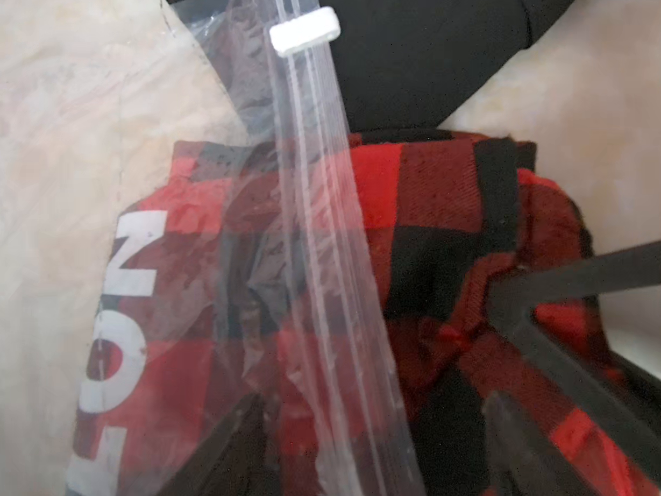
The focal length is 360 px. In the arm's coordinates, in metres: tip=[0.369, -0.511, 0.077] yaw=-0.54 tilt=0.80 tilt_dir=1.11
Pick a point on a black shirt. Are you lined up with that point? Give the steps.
Black shirt: at (439, 4)
Where the gripper would land if it went straight down: (382, 383)
Gap right in the image ~ 0.031 m
Gap up in the image ~ 0.157 m
Image right, in the arm's axes = (cos(yaw), sin(yaw)) = (cos(-0.54), sin(-0.54)) = (0.858, -0.514)
Image up, in the arm's axes = (-sin(yaw), cos(yaw)) = (0.514, 0.858)
Move = gap right * image right + gap up * image up = 0.031 * (0.858, -0.514) + 0.157 * (0.514, 0.858) = (0.107, 0.119) m
New position = tip + move = (0.369, -0.511) + (0.107, 0.119) = (0.476, -0.392) m
Length of the move = sqrt(0.107**2 + 0.119**2) = 0.160 m
Lined up (within 0.02 m)? 0.160 >= 0.02, so no
